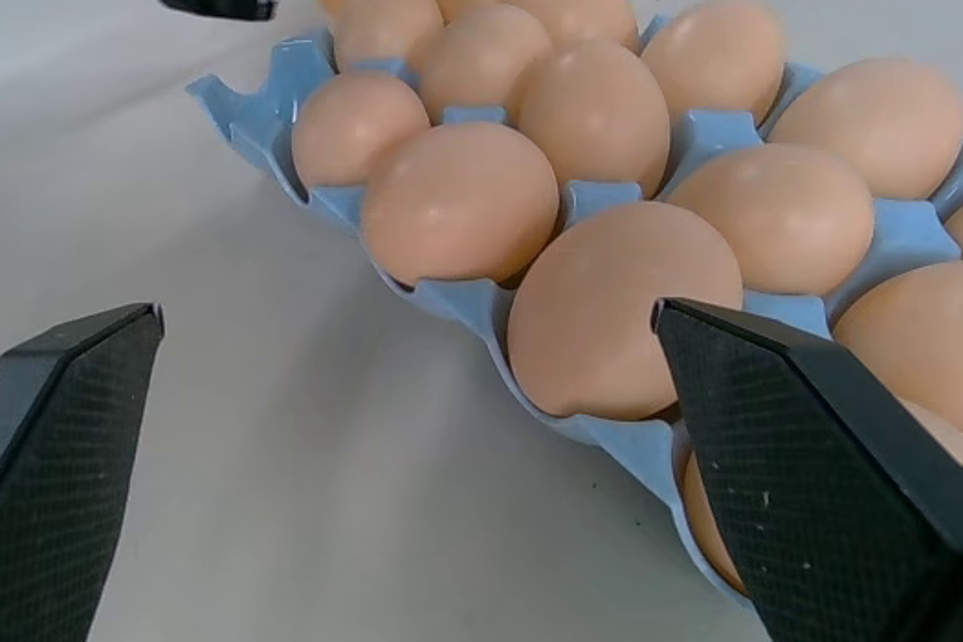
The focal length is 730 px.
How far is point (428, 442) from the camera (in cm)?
17.6
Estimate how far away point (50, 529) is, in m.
0.067
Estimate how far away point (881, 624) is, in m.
0.060
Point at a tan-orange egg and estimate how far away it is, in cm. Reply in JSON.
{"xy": [595, 116], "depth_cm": 16.9}
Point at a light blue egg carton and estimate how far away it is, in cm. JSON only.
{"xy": [905, 244], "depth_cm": 14.7}
